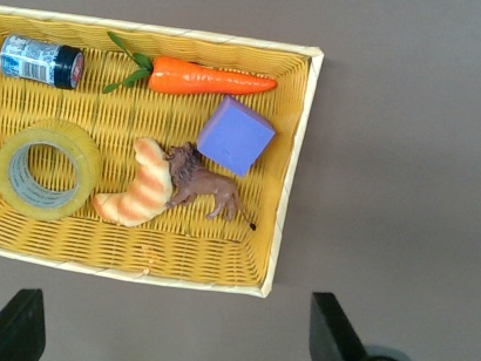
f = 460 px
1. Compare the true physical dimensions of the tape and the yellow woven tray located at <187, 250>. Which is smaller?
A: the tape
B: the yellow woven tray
A
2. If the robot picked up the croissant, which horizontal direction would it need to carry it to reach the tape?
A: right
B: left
B
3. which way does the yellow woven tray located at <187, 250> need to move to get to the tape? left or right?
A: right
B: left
B
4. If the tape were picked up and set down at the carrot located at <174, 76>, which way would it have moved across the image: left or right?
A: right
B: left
A
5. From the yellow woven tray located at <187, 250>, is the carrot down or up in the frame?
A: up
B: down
A
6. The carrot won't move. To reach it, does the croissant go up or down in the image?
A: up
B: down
A
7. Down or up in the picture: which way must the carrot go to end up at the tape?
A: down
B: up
A
